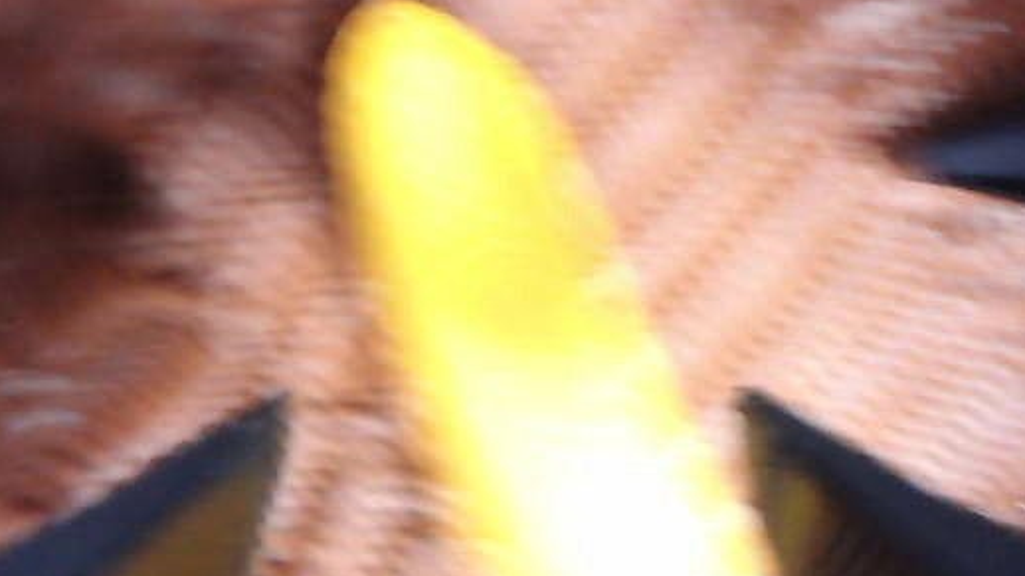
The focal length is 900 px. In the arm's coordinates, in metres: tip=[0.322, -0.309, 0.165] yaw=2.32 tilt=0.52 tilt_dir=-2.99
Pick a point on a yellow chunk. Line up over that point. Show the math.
Yellow chunk: at (519, 398)
Spot straight below the gripper: (446, 393)
Error right in the image ~ 0.014 m
Error up in the image ~ -0.002 m
Image right, in the arm's axes = (cos(yaw), sin(yaw)) = (cos(2.32), sin(2.32)) = (-0.681, 0.732)
Image up, in the arm's axes = (-sin(yaw), cos(yaw)) = (-0.732, -0.681)
Move = error right * image right + error up * image up = 0.014 * (-0.681, 0.732) + (-0.002) * (-0.732, -0.681) = (-0.008, 0.012) m
New position = tip + move = (0.322, -0.309) + (-0.008, 0.012) = (0.314, -0.297) m
Length of the move = sqrt((-0.008)**2 + 0.012**2) = 0.014 m
Lined up to begin with (within 0.02 m)? 0.014 < 0.02, so yes
